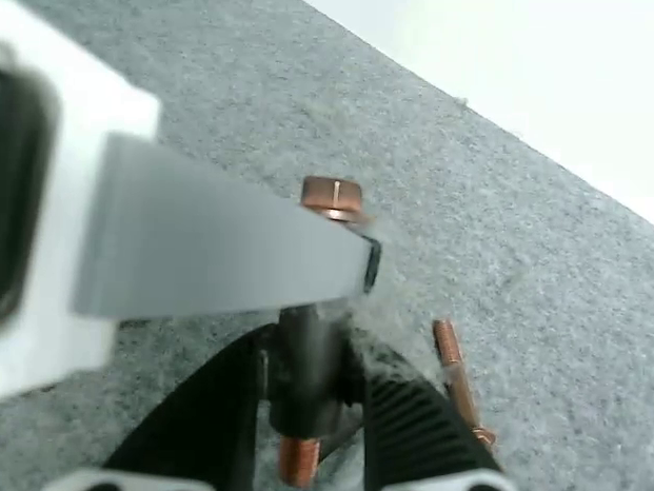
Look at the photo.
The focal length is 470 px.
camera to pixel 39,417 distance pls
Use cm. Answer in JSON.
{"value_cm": 17.8}
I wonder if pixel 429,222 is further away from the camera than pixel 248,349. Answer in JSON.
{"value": true}
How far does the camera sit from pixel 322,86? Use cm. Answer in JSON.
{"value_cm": 42.5}
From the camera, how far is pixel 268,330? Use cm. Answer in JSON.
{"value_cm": 12.1}
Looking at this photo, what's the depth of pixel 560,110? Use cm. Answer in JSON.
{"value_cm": 41.9}
